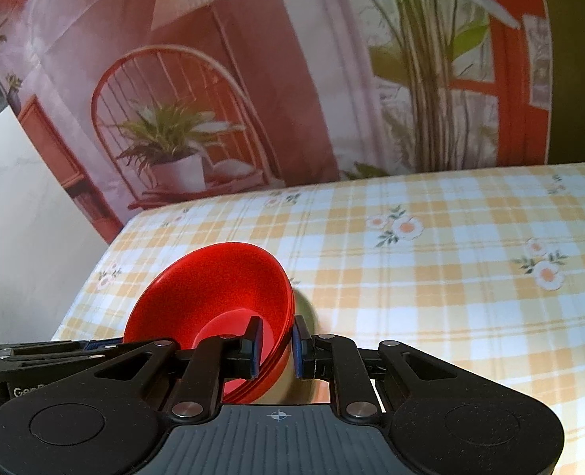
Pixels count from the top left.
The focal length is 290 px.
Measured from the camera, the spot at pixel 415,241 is 318 millimeters away.
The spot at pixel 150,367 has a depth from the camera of 67 millimeters.
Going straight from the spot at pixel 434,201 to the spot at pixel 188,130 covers 454 millimeters.
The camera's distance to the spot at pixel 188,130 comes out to 527 millimeters.
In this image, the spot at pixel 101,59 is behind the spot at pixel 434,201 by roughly 68 millimeters.
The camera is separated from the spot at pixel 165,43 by 395 millimeters.
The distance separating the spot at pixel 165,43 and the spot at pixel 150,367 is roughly 527 millimeters.
